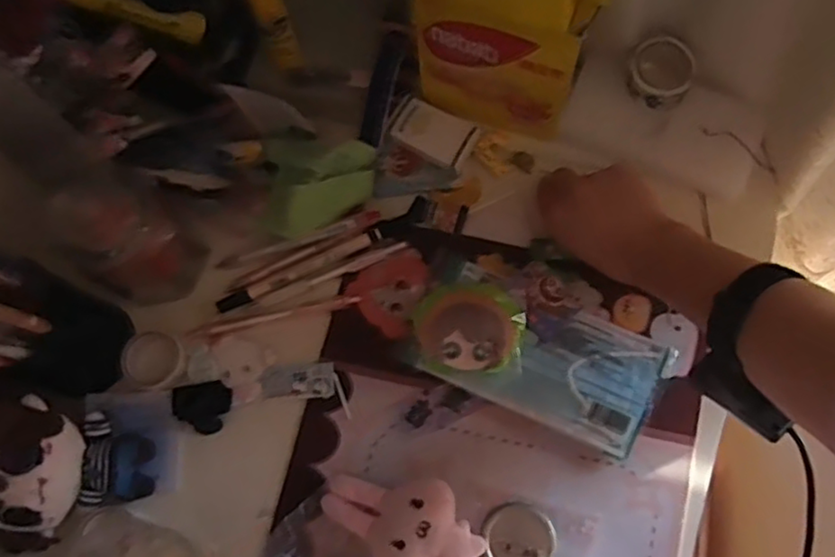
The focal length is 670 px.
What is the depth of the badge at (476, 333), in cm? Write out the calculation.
Opposite edges: (413, 328), (524, 328)
Physical size: about 8.7 cm
Size in the image = 524 - 413 = 111 px
Depth = focal length * physical size / size in the image = 670 * 8.7 / 111 = 52.5 cm
